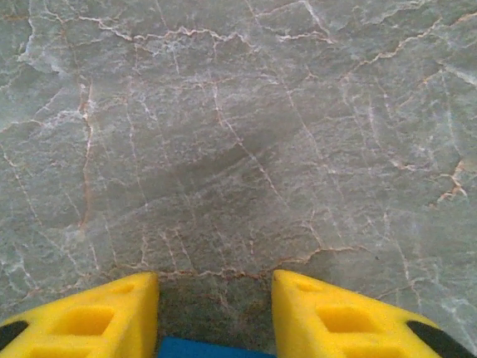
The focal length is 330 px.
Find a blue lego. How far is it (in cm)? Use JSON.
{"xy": [179, 352], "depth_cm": 9.0}
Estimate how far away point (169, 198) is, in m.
0.10
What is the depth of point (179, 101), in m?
0.09
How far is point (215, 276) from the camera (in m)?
0.10
